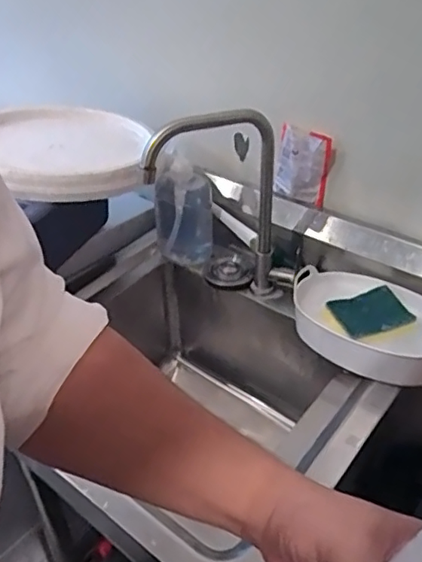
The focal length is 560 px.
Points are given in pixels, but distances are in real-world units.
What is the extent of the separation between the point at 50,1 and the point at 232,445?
96.3cm

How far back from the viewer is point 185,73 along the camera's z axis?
877 millimetres

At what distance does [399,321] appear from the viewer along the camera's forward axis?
2.366 ft

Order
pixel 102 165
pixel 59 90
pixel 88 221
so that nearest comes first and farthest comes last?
pixel 102 165
pixel 88 221
pixel 59 90

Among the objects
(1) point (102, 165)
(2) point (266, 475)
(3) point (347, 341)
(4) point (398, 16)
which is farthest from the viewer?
(1) point (102, 165)

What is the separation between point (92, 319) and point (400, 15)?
38.7 cm

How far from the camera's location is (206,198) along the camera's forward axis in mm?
900

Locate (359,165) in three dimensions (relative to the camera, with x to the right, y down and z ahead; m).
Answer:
(0.198, -0.154, 0.743)

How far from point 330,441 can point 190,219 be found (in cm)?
42.4

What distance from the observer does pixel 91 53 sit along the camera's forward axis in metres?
1.019

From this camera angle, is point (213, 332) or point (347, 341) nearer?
point (347, 341)

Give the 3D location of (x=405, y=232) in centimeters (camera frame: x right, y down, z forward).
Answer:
(27.1, -6.8, 78.3)

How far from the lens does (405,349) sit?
67.0cm

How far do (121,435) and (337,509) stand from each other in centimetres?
14.4

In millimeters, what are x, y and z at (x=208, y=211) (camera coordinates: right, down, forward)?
(-4, -114, 918)

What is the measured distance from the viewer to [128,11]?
922mm

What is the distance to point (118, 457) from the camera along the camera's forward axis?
0.383m

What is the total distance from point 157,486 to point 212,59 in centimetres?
63.7

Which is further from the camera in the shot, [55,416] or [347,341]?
[347,341]

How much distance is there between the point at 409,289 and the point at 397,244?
0.062m

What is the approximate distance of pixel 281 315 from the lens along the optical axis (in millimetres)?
848

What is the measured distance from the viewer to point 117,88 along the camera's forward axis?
1.011m

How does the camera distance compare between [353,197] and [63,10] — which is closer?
[353,197]
